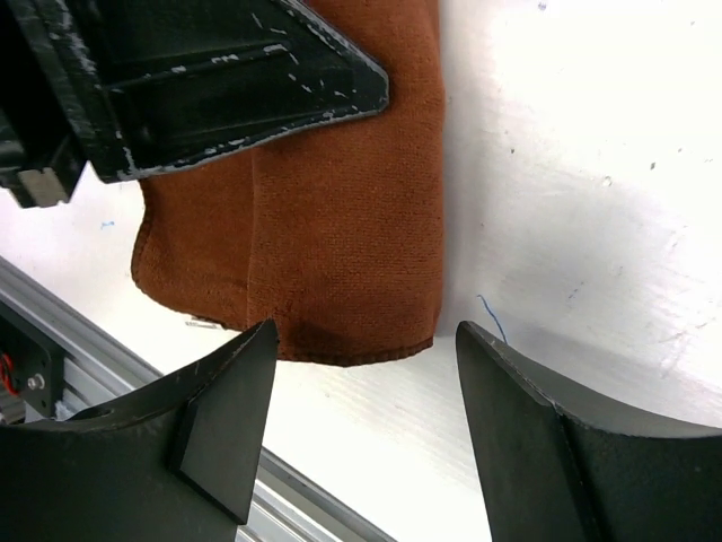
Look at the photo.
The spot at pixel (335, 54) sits 12.5 cm from the camera.
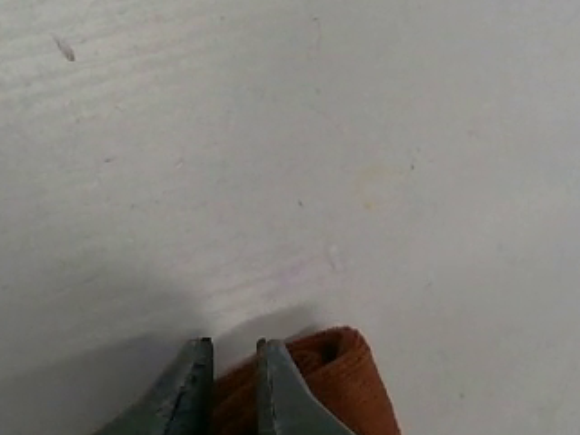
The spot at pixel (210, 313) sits 16.5 cm from the camera.
